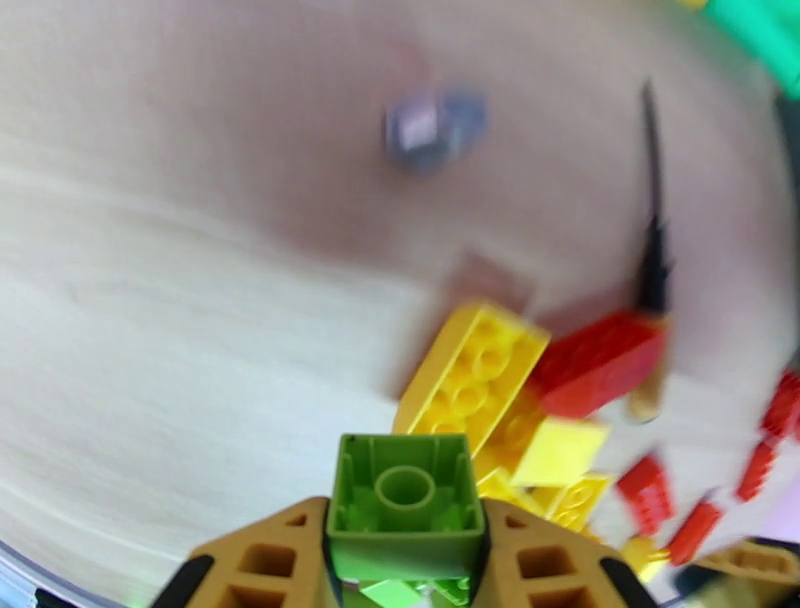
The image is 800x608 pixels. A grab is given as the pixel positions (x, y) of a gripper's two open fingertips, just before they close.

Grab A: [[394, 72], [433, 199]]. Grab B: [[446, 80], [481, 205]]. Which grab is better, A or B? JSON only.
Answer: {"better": "A", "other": "slips"}

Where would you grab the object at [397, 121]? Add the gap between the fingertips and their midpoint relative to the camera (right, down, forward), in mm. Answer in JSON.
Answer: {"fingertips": [[395, 77], [443, 193]], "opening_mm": 45, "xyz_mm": [6, -61, 135]}

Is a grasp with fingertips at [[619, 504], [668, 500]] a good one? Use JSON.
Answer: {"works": false, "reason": "finger_hits_object"}

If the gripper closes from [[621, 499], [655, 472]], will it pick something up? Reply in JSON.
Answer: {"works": false, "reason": "too_narrow"}

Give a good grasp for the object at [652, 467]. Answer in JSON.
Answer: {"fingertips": [[612, 521], [671, 468]]}

